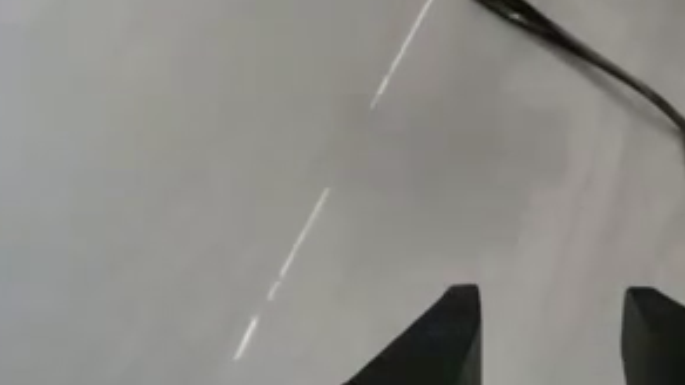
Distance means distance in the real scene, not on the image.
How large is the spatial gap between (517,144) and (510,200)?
1.04 inches

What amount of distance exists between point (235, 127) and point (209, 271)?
2.24 inches

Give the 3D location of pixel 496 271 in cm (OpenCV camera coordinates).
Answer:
(5.7, 2.9, 27.4)

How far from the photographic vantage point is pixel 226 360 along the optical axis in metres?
0.253

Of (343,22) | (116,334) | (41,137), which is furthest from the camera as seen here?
(343,22)

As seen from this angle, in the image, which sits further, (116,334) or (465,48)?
(465,48)

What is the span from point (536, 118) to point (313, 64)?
9.3 centimetres

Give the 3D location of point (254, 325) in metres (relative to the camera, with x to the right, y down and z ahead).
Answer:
(-0.027, 0.043, 0.259)

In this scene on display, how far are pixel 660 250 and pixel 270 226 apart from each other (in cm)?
14.9

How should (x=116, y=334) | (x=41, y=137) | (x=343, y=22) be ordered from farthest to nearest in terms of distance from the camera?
1. (x=343, y=22)
2. (x=41, y=137)
3. (x=116, y=334)

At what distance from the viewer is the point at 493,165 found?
0.295 m

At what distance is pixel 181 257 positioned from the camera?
26.9cm

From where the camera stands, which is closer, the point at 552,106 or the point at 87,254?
the point at 87,254

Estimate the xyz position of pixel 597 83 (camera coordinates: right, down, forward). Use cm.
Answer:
(11.1, -4.8, 31.9)

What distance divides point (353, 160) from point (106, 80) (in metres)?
0.094

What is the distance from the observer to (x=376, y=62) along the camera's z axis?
0.314 metres

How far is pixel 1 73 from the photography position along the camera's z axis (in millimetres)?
296

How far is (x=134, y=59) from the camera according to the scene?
30.3 cm

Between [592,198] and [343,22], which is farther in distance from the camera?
[343,22]

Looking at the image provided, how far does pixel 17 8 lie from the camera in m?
0.310

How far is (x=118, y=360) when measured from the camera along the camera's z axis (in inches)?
9.90

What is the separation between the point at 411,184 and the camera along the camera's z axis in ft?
0.946

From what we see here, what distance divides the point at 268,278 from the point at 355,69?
0.095 metres
